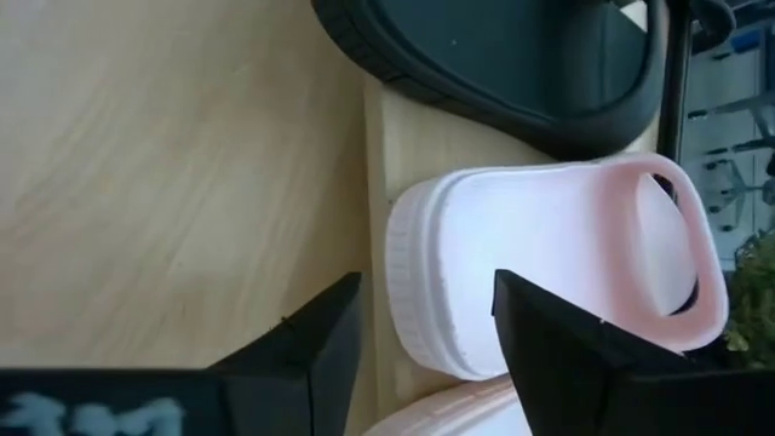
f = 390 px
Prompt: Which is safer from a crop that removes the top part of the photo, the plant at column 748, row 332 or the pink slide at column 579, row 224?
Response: The plant.

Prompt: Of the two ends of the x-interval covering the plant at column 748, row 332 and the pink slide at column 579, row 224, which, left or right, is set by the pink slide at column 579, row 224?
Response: Left.

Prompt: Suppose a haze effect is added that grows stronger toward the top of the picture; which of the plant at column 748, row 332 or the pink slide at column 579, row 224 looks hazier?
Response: The pink slide.

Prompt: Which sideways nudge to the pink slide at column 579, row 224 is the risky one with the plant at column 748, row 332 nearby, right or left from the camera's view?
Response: Right.

